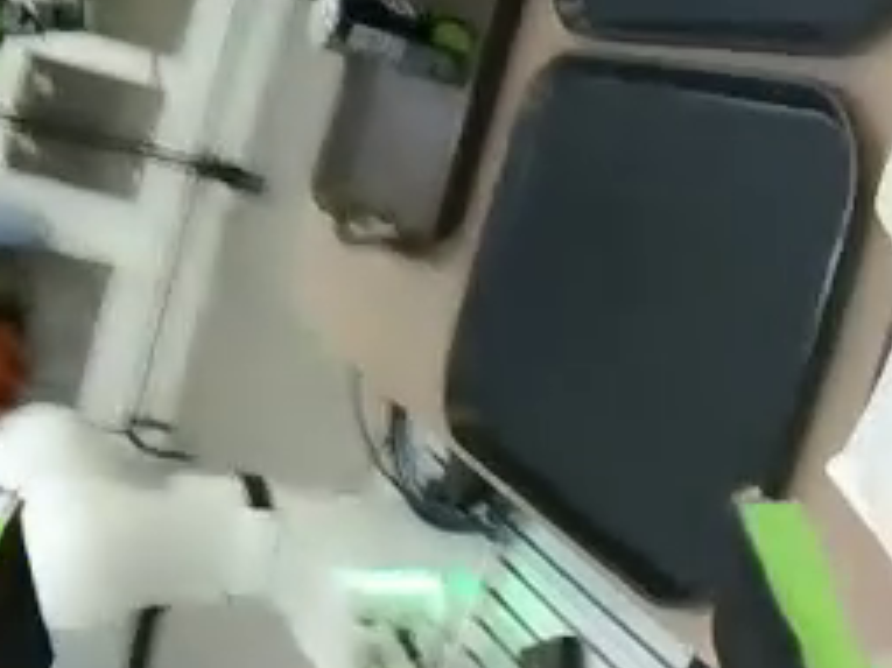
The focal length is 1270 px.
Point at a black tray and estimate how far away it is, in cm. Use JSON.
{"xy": [662, 260], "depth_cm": 65.3}
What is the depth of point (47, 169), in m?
3.757
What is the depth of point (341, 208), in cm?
104.3
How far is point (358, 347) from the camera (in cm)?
99.5
